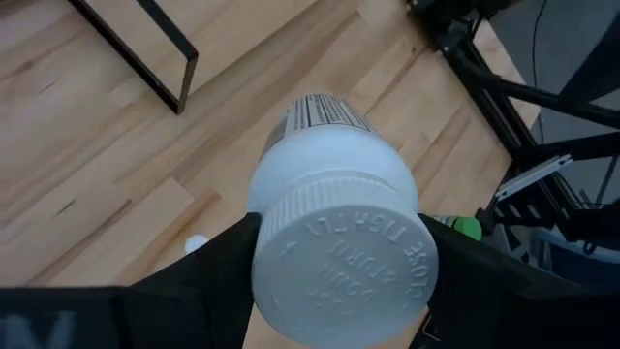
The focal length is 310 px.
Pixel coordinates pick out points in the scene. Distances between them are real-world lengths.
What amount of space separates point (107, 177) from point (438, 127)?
55.6 centimetres

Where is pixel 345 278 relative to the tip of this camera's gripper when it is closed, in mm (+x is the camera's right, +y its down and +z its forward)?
(-1, 7, -28)

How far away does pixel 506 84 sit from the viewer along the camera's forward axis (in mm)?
607

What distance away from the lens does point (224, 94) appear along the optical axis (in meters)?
0.431

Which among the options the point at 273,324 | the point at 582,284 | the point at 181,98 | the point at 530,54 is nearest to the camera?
the point at 273,324

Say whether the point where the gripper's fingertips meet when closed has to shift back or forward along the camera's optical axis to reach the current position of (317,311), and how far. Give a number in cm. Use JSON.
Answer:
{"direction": "back", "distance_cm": 2.5}

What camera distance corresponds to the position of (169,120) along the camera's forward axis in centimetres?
39.7

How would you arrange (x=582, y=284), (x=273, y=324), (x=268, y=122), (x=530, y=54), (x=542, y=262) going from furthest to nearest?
(x=530, y=54) → (x=542, y=262) → (x=582, y=284) → (x=268, y=122) → (x=273, y=324)

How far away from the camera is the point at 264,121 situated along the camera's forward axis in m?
0.454

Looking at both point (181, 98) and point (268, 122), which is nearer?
point (181, 98)

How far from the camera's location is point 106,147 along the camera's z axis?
1.193 ft

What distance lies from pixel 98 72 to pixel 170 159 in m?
0.128

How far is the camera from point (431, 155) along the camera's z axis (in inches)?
23.57

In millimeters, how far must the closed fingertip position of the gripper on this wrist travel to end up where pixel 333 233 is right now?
34

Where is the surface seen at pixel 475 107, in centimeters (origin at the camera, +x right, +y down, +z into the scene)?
(35.1, -15.1, 66.9)

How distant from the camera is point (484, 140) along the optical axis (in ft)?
2.215

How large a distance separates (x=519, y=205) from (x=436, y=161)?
0.352m

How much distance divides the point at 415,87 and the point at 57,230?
0.584 metres

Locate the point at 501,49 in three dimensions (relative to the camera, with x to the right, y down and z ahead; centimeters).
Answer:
(44.0, -29.6, 72.1)

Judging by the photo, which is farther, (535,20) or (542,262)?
(535,20)

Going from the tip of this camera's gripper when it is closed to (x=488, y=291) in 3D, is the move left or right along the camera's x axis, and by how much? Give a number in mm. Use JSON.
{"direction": "right", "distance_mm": 28}

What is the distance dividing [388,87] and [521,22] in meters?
2.518

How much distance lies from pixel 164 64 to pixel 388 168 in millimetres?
345

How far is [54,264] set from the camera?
0.334m

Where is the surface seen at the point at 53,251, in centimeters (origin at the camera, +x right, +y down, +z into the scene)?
(-27.8, 8.0, 33.4)

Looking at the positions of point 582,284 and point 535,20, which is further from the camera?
point 535,20

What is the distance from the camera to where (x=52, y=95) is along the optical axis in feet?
1.133
